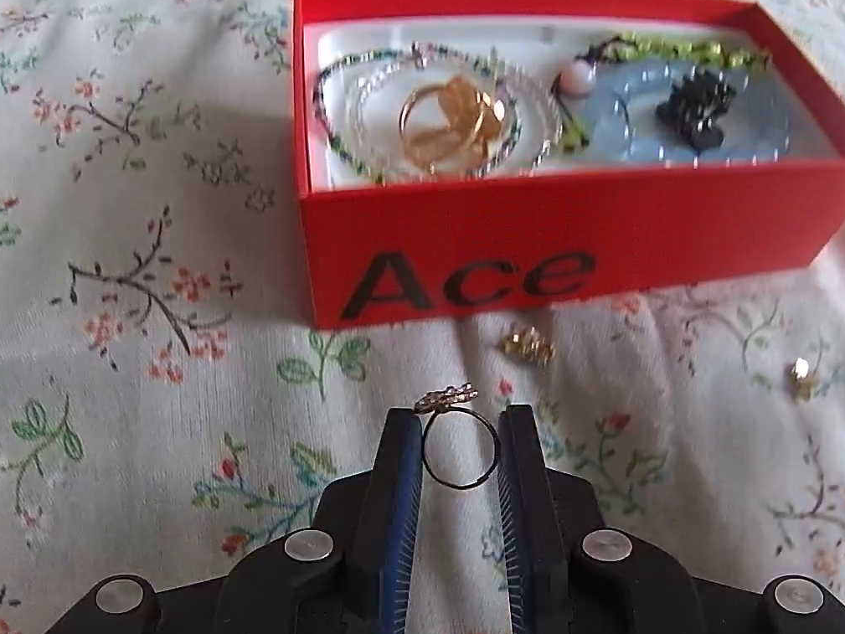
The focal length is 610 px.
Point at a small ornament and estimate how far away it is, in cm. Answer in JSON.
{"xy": [522, 342], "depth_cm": 17.8}
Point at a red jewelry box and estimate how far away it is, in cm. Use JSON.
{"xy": [457, 248], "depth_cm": 15.3}
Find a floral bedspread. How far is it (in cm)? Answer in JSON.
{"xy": [62, 368], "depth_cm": 14.1}
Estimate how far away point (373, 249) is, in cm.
14.6
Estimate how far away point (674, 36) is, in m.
0.212
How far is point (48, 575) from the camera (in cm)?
11.1
